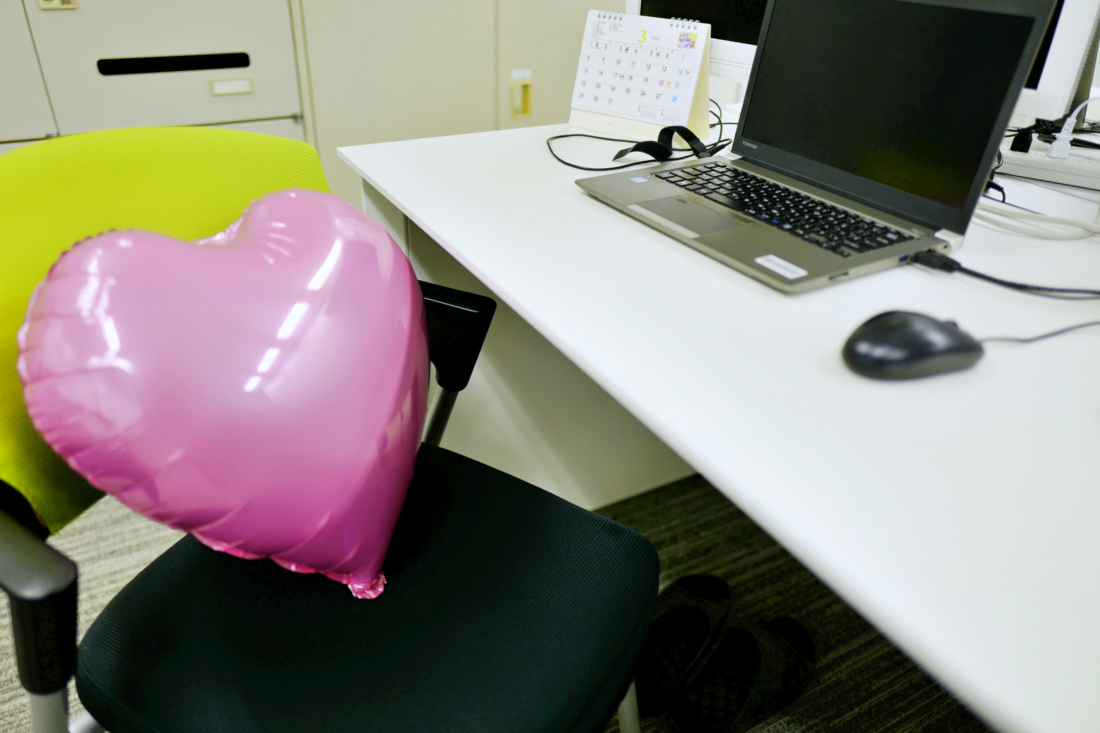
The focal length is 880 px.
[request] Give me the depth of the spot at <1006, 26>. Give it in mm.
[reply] ~800 millimeters
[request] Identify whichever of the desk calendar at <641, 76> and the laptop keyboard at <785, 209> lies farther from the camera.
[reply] The desk calendar
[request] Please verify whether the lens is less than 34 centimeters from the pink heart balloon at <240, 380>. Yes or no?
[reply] No
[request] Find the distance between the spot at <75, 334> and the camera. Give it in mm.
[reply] ~592 millimeters
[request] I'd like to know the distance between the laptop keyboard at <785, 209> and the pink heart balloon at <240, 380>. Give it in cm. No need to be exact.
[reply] ~57 centimeters
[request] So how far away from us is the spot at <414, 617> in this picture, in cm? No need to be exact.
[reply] ~75 centimeters
